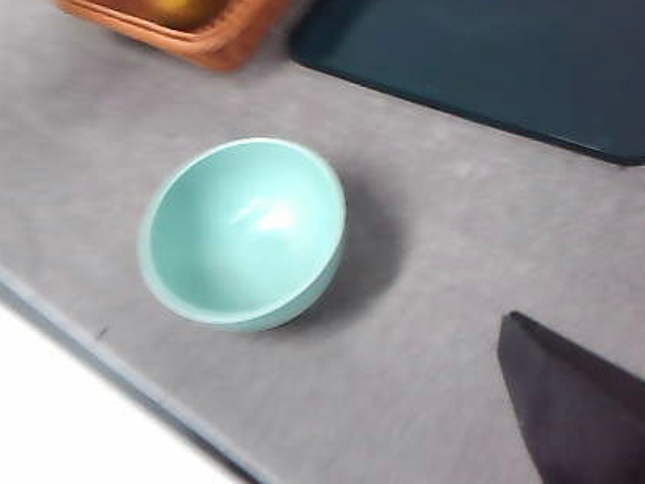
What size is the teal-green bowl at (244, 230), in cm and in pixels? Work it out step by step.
Physical span ≈ 11.6 cm
Edge pixels: (144, 220), (342, 245)
Apparent span = √((342 − 144)² + (245 − 220)²) = 200 px
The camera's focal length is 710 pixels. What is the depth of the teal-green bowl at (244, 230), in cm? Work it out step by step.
Distance = focal length × physical span / apparent span = 710 × 11.6 / 200 = 41.2 cm
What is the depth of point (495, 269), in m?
0.396
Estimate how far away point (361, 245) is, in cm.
43.2
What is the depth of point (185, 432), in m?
0.403
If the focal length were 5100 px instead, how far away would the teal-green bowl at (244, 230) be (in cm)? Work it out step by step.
Distance = focal length × physical span / apparent span = 5100 × 11.6 / 200 = 295.8 cm
